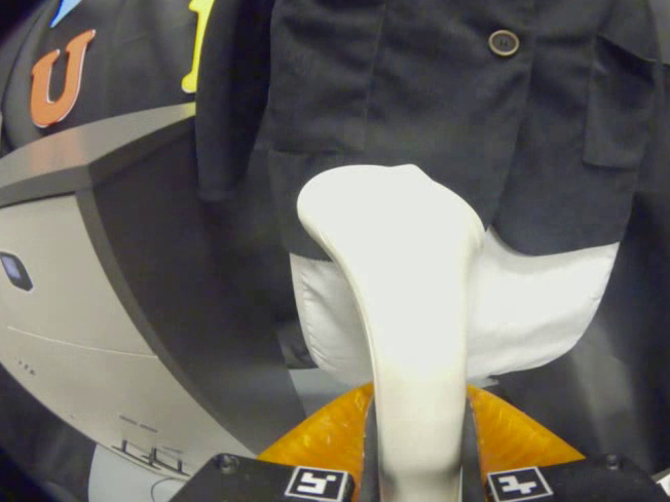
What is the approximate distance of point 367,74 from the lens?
188 millimetres

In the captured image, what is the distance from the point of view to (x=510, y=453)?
0.072 metres

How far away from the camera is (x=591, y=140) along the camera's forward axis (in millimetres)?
189

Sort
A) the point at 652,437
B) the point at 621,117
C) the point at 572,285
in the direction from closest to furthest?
the point at 621,117, the point at 572,285, the point at 652,437

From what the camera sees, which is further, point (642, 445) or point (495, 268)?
point (642, 445)

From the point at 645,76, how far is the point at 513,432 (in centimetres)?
33.4

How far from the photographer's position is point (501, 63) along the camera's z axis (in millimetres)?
167

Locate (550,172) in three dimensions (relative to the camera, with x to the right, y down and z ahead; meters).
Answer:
(0.159, -0.071, 0.206)

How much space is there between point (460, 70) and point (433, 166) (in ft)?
0.265

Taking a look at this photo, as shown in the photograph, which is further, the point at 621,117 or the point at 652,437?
the point at 652,437

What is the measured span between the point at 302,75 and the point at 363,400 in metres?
0.219

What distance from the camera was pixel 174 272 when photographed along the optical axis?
28.0 centimetres

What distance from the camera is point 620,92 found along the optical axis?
16.7cm

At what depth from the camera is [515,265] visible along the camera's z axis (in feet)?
0.815

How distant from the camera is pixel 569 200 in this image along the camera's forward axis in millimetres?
213

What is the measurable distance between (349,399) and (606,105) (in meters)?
0.301

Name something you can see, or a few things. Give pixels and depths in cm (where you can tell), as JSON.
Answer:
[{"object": "white garment", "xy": [552, 300], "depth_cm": 25.8}, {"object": "grey cabinet", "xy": [59, 290]}, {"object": "steamer", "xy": [403, 310]}, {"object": "jacket", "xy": [439, 53], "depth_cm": 17.3}]

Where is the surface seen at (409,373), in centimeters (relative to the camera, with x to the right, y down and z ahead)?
(2.4, 5.0, 10.8)
